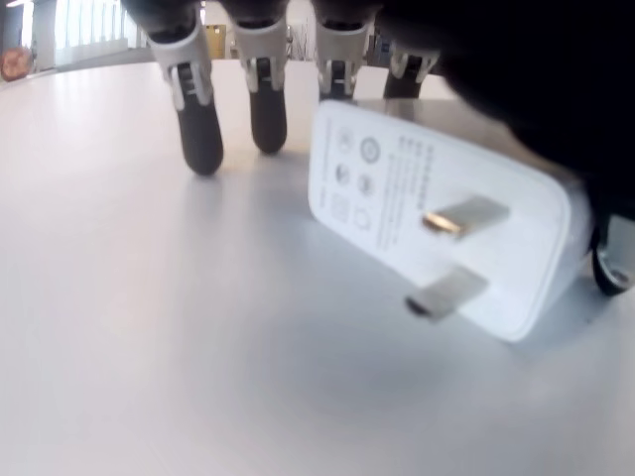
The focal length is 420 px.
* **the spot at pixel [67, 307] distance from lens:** 7 centimeters
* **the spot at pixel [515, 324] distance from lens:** 6 centimeters
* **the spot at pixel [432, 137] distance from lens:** 6 centimeters
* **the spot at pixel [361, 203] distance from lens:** 8 centimeters
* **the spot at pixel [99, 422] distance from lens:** 5 centimeters
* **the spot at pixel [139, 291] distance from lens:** 7 centimeters
